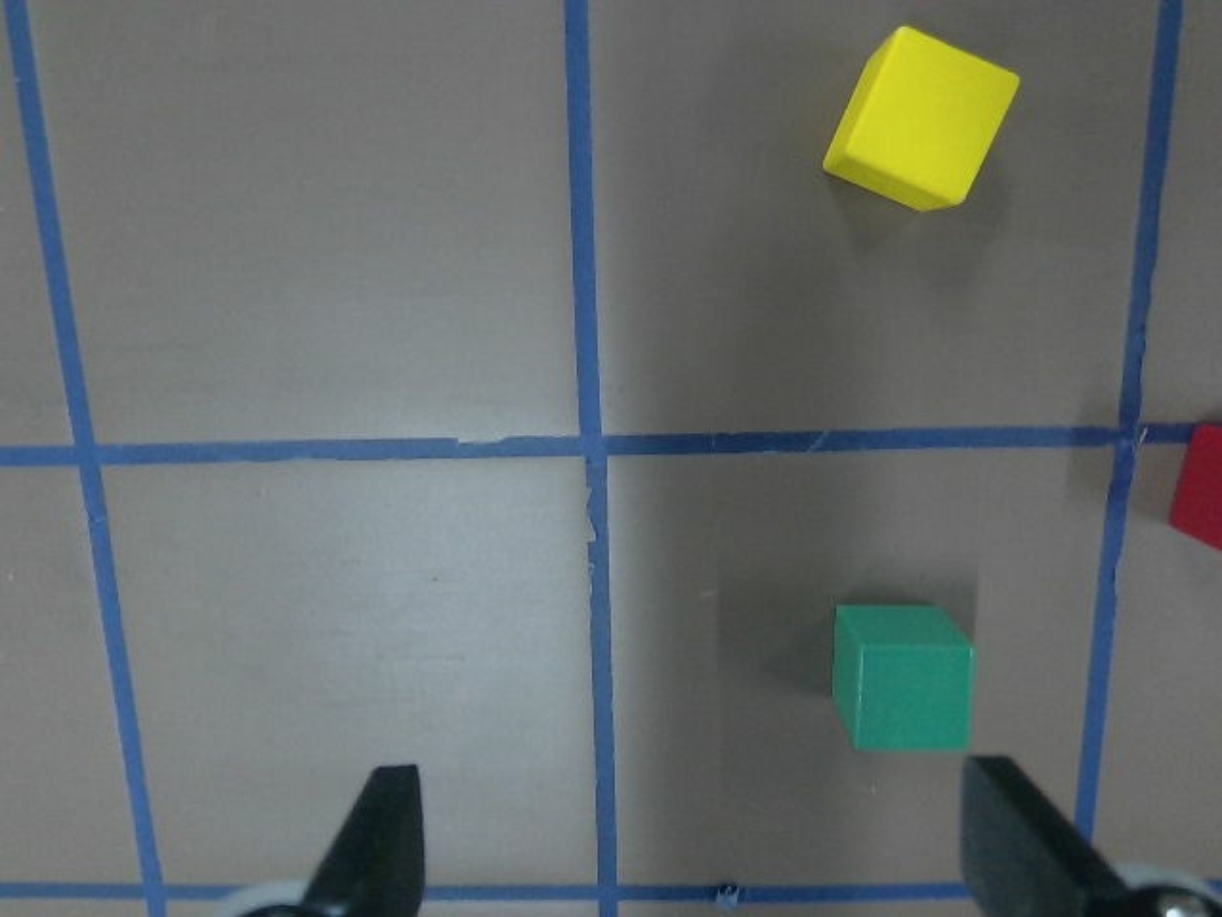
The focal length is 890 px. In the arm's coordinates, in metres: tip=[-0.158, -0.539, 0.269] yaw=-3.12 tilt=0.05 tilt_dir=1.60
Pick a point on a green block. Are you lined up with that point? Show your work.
Green block: pixel (905, 663)
Spot straight below the gripper: (646, 493)
Offset right in the image ≈ 0.109 m
Offset up in the image ≈ -0.067 m
Image right, in the arm's axes = (cos(yaw), sin(yaw)) = (cos(-3.12), sin(-3.12)) = (-1.000, -0.022)
Image up, in the arm's axes = (-sin(yaw), cos(yaw)) = (0.022, -1.000)
Move = offset right * image right + offset up * image up = 0.109 * (-1.000, -0.022) + (-0.067) * (0.022, -1.000) = (-0.110, 0.065) m
Target = tip + move = (-0.158, -0.539) + (-0.110, 0.065) = (-0.268, -0.474) m
Distance to move = sqrt((-0.110)^2 + 0.065^2) = 0.128 m
Lined up (within 0.02 m)? 0.128 >= 0.02, so no
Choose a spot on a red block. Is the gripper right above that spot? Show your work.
Red block: pixel (1194, 482)
Spot straight below the gripper: (646, 493)
Offset right in the image ≈ 0.247 m
Offset up in the image ≈ 0.003 m
Image right, in the arm's axes = (cos(yaw), sin(yaw)) = (cos(-3.12), sin(-3.12)) = (-1.000, -0.022)
Image up, in the arm's axes = (-sin(yaw), cos(yaw)) = (0.022, -1.000)
Move = offset right * image right + offset up * image up = 0.247 * (-1.000, -0.022) + 0.003 * (0.022, -1.000) = (-0.247, -0.008) m
Target = tip + move = (-0.158, -0.539) + (-0.247, -0.008) = (-0.405, -0.547) m
Distance to move = sqrt((-0.247)^2 + (-0.008)^2) = 0.247 m
Lined up (within 0.02 m)? 0.247 >= 0.02, so no
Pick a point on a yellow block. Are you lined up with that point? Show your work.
Yellow block: pixel (927, 106)
Spot straight below the gripper: (646, 493)
Offset right in the image ≈ 0.105 m
Offset up in the image ≈ 0.157 m
Image right, in the arm's axes = (cos(yaw), sin(yaw)) = (cos(-3.12), sin(-3.12)) = (-1.000, -0.022)
Image up, in the arm's axes = (-sin(yaw), cos(yaw)) = (0.022, -1.000)
Move = offset right * image right + offset up * image up = 0.105 * (-1.000, -0.022) + 0.157 * (0.022, -1.000) = (-0.102, -0.159) m
Target = tip + move = (-0.158, -0.539) + (-0.102, -0.159) = (-0.260, -0.698) m
Distance to move = sqrt((-0.102)^2 + (-0.159)^2) = 0.189 m
Lined up (within 0.02 m)? 0.189 >= 0.02, so no
